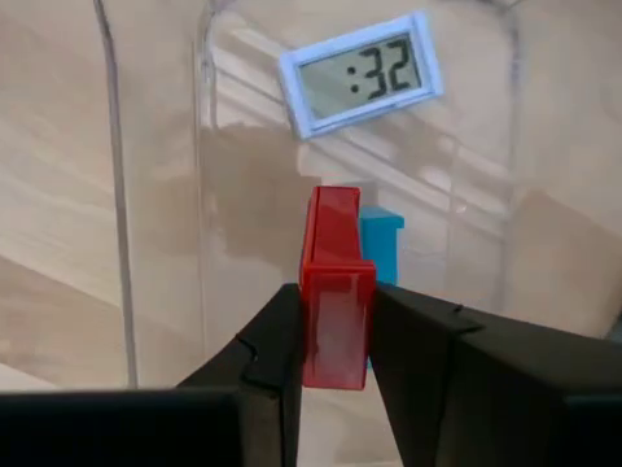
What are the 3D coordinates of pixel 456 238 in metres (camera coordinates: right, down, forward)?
(0.072, 0.002, 0.211)

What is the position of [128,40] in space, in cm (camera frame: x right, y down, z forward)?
(-7.8, -8.2, 17.6)

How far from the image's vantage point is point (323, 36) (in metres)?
0.19

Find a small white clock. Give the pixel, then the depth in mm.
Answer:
(364, 75), 175 mm

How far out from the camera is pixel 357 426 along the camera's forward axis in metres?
0.22

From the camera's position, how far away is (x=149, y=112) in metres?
0.18

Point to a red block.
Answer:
(337,288)

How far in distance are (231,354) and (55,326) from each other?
0.548ft

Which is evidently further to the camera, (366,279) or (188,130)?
(188,130)

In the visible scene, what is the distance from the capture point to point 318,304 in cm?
9.3

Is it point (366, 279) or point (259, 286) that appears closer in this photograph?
point (366, 279)

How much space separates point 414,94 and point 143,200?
128 millimetres

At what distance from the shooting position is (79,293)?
0.19 m

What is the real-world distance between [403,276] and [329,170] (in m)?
0.06

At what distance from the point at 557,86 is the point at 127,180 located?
207 millimetres

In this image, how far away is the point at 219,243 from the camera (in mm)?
196

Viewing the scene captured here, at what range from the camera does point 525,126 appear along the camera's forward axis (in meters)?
0.20

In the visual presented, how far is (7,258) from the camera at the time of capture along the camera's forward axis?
7.27 inches

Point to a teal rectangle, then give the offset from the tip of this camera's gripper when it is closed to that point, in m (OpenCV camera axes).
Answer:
(380,247), offset (0.020, -0.013, 0.057)

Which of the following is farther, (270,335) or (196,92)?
(196,92)
